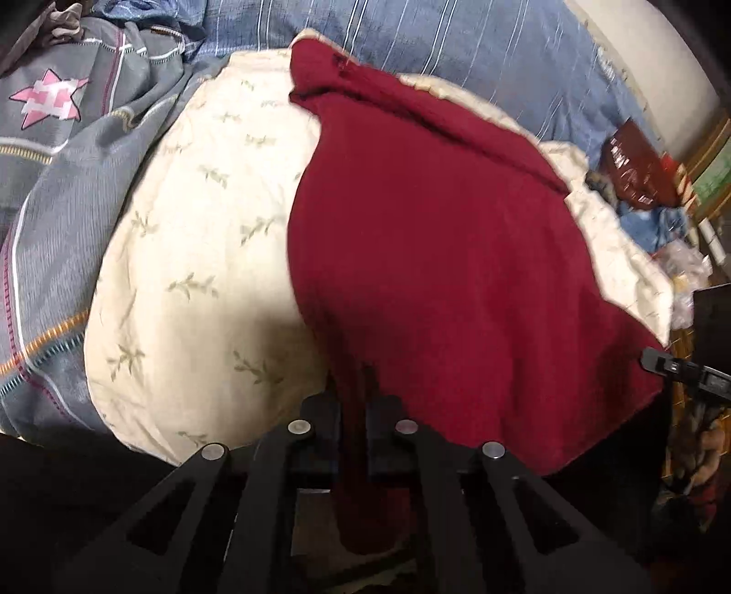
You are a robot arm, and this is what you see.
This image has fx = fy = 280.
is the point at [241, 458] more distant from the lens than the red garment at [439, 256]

Nope.

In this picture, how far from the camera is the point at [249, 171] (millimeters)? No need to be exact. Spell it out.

One hundred fifty-three millimetres.

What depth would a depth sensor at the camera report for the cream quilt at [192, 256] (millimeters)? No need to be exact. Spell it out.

One hundred twenty-two millimetres.

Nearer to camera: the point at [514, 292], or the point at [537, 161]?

The point at [514, 292].

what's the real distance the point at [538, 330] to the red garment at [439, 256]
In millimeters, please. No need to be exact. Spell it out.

Eighty-three millimetres.

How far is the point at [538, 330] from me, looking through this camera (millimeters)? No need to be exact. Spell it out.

One hundred fifty-one millimetres.

